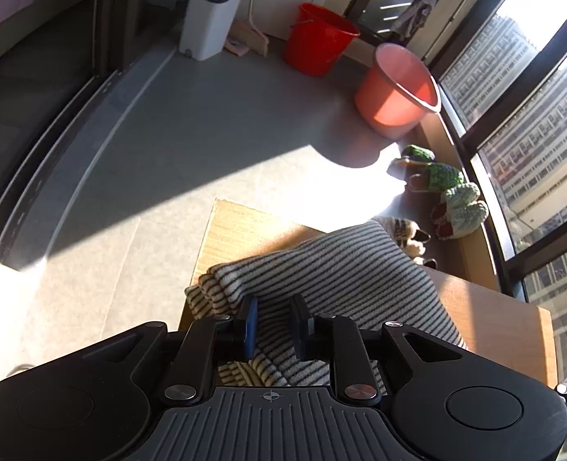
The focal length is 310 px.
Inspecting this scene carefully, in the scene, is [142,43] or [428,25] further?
[428,25]

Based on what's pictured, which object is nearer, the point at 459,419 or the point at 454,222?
the point at 459,419

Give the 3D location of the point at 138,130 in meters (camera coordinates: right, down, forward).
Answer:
(-0.432, -0.302, 0.816)

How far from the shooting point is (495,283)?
2.856 feet

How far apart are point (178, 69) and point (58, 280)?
89.8cm

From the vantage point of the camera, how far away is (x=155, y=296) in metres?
0.62

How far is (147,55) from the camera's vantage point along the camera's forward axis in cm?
98.6

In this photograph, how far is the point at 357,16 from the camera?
53.50 inches

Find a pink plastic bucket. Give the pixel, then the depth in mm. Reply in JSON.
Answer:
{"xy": [396, 86], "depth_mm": 1133}

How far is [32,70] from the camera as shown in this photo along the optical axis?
0.72 metres

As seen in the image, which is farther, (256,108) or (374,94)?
(374,94)

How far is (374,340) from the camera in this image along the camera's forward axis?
93 millimetres

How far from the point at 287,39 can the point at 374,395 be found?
1.76 metres

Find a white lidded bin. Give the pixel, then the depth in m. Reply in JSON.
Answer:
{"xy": [212, 17], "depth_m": 0.941}

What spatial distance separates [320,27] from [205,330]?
4.647ft

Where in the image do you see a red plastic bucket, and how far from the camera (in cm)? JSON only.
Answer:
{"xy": [318, 37], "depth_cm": 119.0}

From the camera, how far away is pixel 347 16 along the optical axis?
136.2 centimetres

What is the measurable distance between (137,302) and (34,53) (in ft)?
3.59

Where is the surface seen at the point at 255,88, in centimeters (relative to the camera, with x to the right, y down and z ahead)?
(-10.9, -57.2, 114.6)

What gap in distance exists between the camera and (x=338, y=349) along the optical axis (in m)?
0.08
